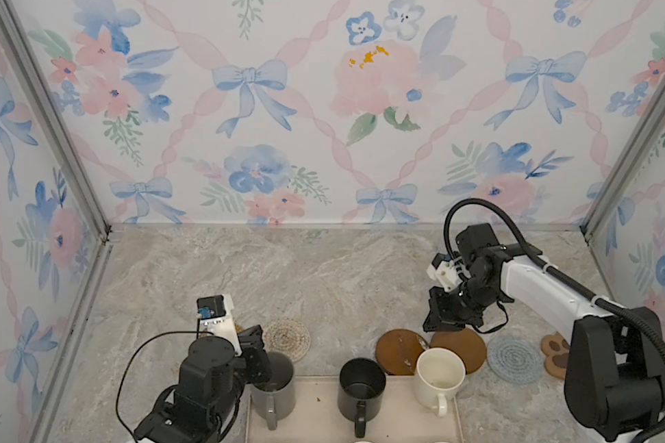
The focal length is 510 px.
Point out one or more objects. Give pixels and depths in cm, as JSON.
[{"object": "beige serving tray", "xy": [404, 426], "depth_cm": 91.8}]
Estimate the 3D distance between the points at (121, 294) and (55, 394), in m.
0.240
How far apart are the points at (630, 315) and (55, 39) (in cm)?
100.5
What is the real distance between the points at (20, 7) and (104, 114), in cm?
22.1
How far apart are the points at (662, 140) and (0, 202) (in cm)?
124.9
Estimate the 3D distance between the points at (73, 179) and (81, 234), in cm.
14.2
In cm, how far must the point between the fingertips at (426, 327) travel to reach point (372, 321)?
12.3
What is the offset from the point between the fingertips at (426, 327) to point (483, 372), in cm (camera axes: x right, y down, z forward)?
11.3, 8.7, 0.5
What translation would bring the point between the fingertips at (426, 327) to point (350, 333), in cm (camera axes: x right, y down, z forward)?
-14.1, 1.7, 6.0
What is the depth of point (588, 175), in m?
1.150
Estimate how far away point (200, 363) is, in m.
0.612
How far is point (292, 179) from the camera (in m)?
1.164
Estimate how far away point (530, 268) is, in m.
0.703
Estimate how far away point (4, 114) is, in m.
0.896
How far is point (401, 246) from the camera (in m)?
1.196
